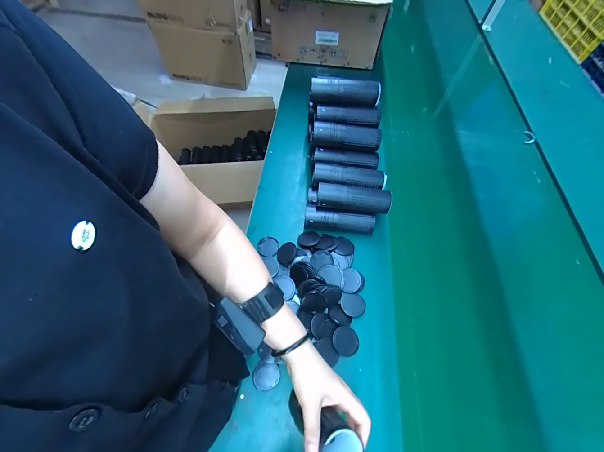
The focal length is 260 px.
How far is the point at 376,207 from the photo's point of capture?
58.0cm

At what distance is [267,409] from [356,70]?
1.12 meters

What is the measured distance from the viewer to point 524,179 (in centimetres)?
82.3

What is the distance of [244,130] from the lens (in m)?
1.50

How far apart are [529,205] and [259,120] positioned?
123.2cm

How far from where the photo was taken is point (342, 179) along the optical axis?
602mm

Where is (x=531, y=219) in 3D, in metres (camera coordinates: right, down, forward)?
(0.666, -0.020, 0.750)

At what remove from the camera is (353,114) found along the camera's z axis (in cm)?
65.0

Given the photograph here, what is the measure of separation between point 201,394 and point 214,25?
2.20 metres

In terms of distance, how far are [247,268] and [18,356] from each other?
221 millimetres

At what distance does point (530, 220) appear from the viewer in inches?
29.46

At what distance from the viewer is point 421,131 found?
83.1 cm

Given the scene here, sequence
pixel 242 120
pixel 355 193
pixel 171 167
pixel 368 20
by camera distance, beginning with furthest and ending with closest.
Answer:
1. pixel 242 120
2. pixel 368 20
3. pixel 355 193
4. pixel 171 167

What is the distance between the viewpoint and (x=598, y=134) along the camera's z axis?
1118 mm

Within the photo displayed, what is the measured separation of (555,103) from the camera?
114.8 cm

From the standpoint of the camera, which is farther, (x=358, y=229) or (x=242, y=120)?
(x=242, y=120)

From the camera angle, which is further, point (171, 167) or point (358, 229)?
point (358, 229)

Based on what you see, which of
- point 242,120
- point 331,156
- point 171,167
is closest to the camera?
point 171,167

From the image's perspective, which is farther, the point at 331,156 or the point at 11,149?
the point at 331,156

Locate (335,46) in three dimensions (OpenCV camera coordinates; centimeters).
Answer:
(11.9, -64.7, 92.6)

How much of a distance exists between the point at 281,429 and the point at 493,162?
3.166ft

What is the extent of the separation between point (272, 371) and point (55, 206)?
43.6 centimetres

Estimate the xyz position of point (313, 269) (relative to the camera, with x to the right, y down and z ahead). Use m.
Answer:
(0.023, 0.092, 0.544)
